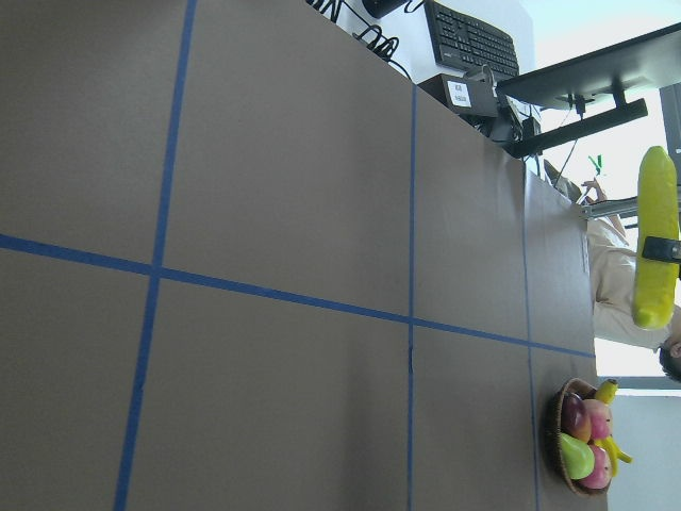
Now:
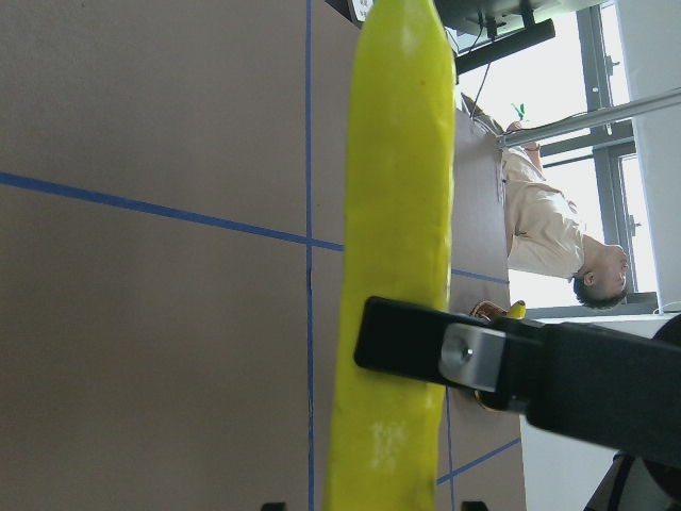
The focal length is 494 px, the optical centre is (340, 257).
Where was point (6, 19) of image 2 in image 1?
[181, 137]
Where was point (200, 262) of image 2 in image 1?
[320, 344]
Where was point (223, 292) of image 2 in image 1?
[338, 372]
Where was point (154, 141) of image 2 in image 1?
[287, 233]
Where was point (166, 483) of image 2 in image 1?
out of view
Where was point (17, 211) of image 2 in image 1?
[181, 303]
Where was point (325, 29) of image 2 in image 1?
[426, 118]
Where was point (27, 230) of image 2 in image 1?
[187, 319]
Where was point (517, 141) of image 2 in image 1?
[603, 211]
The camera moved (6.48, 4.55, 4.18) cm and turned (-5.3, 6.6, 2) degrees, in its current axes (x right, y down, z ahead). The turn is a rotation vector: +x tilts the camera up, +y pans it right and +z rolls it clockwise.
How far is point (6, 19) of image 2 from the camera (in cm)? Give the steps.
Same point in image 1: (181, 137)
Lens distortion: small
Corrected for the turn = (181, 137) rotated by (5.3, -6.6, -2) degrees = (105, 88)
Shift in x = 105 - 6 = 99 px
Pixels from centre = 105 - 340 = -235 px
Depth = (focal length * move right - pixels from centre * move ahead) / shift = (494 * 6.48 - (-235) * 4.18) / 99 = (3201.12 - (-982.3)) / 99 = 4183.42 / 99 = 42.3 cm
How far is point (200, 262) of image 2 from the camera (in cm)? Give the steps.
Same point in image 1: (320, 344)
Lens distortion: small
Corrected for the turn = (320, 344) rotated by (5.3, -6.6, -2) degrees = (265, 300)
Shift in x = 265 - 200 = 65 px
Pixels from centre = 265 - 340 = -75 px
Depth = (focal length * move right - pixels from centre * move ahead) / shift = (494 * 6.48 - (-75) * 4.18) / 65 = (3201.12 - (-313.5)) / 65 = 3514.62 / 65 = 54.1 cm
